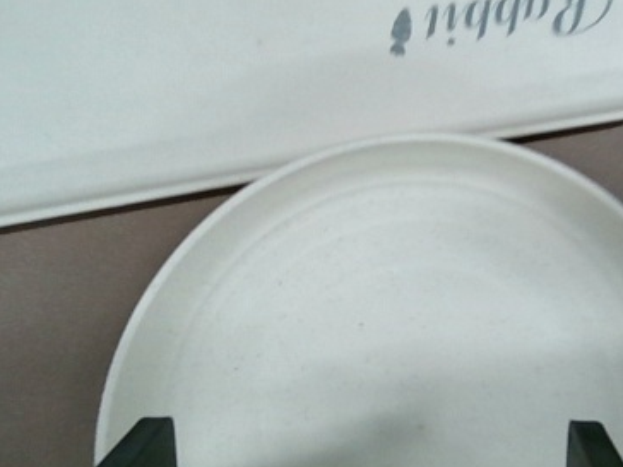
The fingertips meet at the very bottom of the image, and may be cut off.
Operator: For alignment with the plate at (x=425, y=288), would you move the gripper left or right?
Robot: My answer: right.
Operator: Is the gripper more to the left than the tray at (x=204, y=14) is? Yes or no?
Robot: no
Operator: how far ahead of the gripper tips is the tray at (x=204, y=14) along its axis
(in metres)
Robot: Estimated 0.075 m.
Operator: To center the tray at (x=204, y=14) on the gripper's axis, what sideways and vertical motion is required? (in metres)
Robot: Aligning the claw with the tray at (x=204, y=14) in the gripper's frame takes 0.062 m to the left and 0.123 m up.
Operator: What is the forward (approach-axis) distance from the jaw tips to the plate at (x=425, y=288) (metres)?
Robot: The plate at (x=425, y=288): 0.073 m.
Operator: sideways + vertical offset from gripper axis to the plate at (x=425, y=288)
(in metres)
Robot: It's 0.015 m to the right and 0.028 m up in the gripper's frame.
